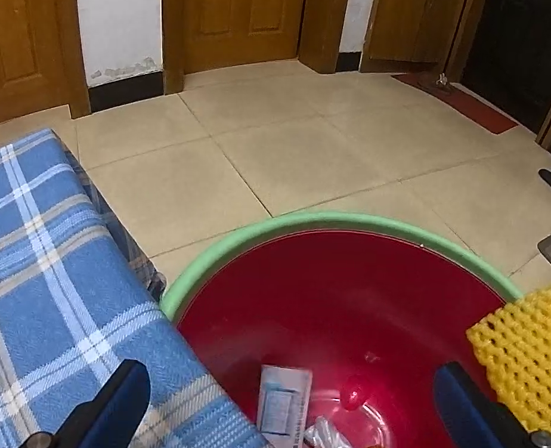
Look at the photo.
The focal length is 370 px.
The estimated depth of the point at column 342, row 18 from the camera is 177.7 centimeters.
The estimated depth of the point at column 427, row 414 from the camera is 29.3 centimeters.
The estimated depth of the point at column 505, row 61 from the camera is 192.9 centimeters.
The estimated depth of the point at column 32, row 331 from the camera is 14.4 centimeters.
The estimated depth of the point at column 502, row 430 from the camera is 6.3 centimeters.
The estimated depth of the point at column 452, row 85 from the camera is 225.2 centimeters.
